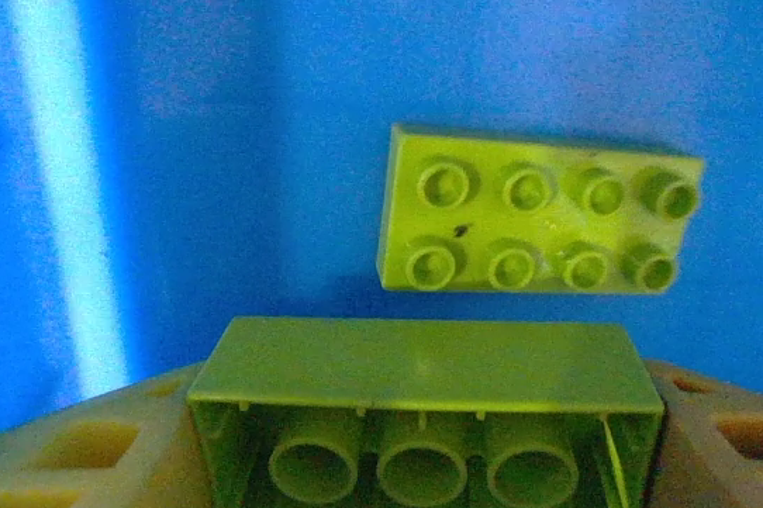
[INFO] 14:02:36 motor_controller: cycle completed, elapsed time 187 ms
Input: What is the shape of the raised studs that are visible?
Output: Round and hollow, like short cylinders
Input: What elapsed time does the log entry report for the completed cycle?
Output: 187 ms
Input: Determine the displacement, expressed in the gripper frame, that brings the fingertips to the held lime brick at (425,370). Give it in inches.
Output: left by 0.0, up by 0.6, back by 0.4
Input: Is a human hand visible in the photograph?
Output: No, there is no human hand visible in the photograph.
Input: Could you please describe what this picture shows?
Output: A gripper holds a lime green toy brick with its hollow underside facing the camera, while a second lime green brick with eight studs lies beyond it against a blue background.
